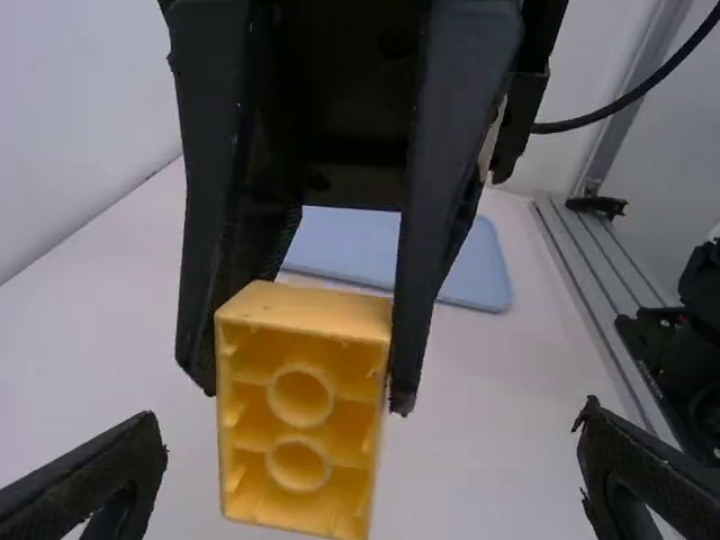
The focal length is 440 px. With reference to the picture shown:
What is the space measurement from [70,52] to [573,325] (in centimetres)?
70.0

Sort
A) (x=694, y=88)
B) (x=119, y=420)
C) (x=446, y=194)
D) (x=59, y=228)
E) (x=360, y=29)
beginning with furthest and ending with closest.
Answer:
(x=694, y=88)
(x=59, y=228)
(x=119, y=420)
(x=360, y=29)
(x=446, y=194)

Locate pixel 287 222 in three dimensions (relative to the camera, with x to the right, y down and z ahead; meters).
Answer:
(-0.025, -0.016, 0.132)

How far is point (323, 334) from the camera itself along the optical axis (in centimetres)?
8.0

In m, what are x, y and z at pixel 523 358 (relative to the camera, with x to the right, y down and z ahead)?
(0.177, 0.097, 0.505)

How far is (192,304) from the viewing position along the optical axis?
0.08 m

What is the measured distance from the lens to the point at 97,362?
1.299ft

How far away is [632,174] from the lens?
0.87 m

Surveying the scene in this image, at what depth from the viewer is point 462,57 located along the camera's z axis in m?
0.08

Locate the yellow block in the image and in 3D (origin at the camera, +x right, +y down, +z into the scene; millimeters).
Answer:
(303,412), at (-13, 27, 87)

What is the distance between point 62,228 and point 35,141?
11.5 centimetres

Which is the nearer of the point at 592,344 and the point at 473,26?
the point at 473,26

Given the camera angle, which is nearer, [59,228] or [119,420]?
[119,420]

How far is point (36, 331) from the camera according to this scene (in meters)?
0.41

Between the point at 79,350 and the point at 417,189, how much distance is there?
436 millimetres

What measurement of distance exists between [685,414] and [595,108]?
596 mm

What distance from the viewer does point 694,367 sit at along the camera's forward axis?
417 mm

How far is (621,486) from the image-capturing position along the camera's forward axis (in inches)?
3.15
